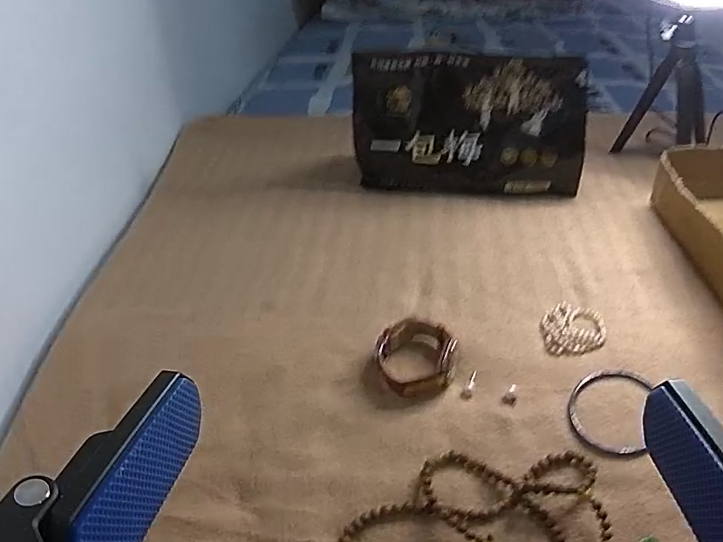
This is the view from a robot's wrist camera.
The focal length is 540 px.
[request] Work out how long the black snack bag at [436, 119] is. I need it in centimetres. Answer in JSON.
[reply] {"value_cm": 23.3}
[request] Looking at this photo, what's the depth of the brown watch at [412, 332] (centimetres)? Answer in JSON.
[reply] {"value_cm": 38.9}
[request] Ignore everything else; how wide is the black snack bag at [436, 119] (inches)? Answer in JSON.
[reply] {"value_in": 5.5}
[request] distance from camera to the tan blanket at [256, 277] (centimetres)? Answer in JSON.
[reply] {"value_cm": 45.2}
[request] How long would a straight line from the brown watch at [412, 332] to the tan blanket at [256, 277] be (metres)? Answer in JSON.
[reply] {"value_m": 0.153}
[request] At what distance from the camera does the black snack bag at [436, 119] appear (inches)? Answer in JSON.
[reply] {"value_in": 20.8}
